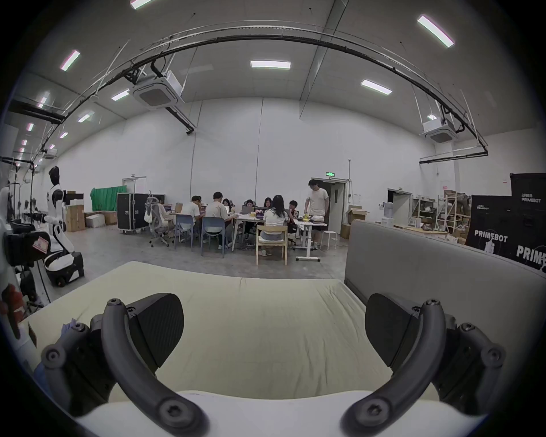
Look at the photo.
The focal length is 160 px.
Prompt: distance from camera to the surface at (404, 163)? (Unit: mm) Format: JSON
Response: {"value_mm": 5921}

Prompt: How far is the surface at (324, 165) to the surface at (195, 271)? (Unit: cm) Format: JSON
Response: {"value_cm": 552.6}

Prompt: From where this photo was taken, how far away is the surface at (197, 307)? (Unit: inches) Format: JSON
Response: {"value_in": 30.3}

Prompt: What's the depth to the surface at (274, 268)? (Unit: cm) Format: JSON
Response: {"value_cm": 269.0}

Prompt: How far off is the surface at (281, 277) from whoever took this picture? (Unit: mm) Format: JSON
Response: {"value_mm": 2330}

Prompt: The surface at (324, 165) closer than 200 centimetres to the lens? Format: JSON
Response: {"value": false}

